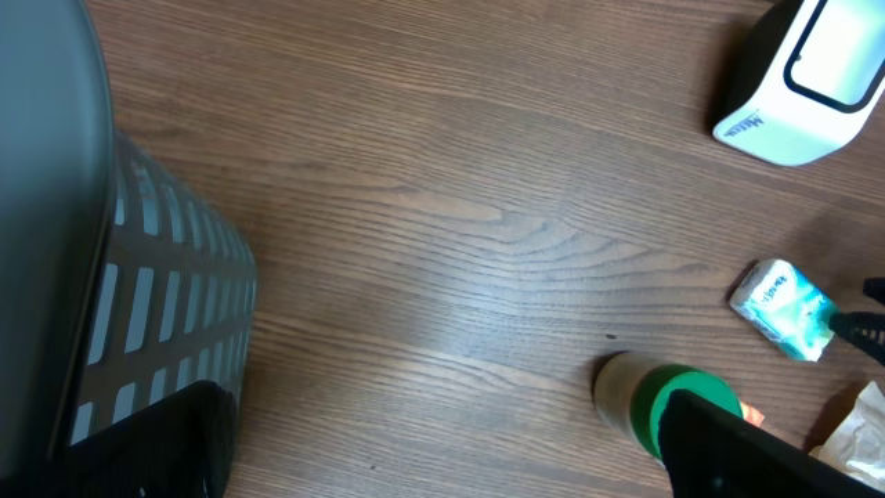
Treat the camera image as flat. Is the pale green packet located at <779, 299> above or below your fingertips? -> Above
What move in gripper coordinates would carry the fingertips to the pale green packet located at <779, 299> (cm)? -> 27.2 right, 12.3 down, 23.7 forward
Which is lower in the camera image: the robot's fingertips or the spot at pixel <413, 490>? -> The spot at pixel <413, 490>
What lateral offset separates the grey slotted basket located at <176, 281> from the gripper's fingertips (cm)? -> 10.5 left
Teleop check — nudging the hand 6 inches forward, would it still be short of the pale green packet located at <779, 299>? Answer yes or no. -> Yes
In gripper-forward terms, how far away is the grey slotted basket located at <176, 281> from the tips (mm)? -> 82
